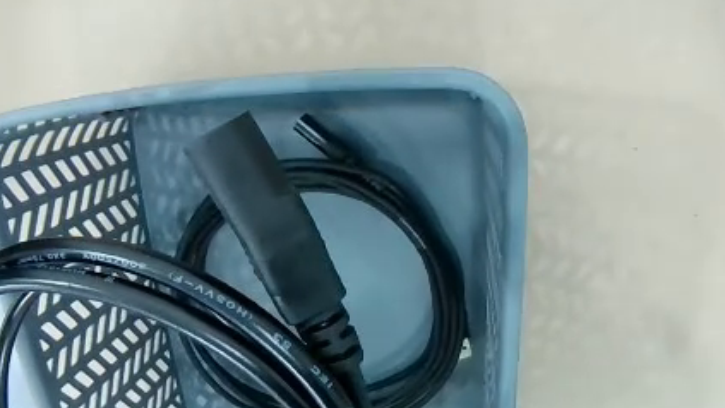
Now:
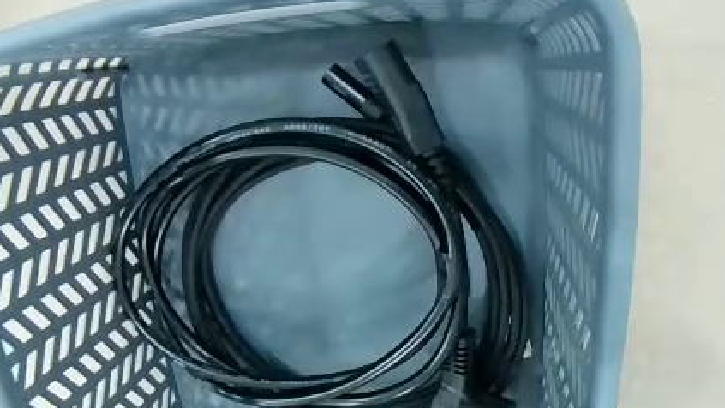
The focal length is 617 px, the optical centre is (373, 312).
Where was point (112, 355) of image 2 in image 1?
[125, 349]
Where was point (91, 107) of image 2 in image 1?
[109, 142]
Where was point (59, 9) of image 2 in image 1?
[78, 51]
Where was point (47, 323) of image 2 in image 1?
[74, 324]
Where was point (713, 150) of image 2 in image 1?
[635, 186]
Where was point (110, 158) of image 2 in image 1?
[125, 184]
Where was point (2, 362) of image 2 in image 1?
[40, 357]
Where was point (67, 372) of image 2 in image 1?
[90, 364]
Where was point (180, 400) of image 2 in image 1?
[181, 386]
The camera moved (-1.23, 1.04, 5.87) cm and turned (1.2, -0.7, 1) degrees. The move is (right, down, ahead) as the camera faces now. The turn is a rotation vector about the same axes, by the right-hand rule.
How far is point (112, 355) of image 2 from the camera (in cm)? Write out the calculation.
Same point in image 1: (125, 349)
Lens distortion: too large to triangulate
Depth: about 28.2 cm
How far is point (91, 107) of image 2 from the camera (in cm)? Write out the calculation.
Same point in image 1: (109, 142)
Lens distortion: too large to triangulate
Depth: about 25.4 cm
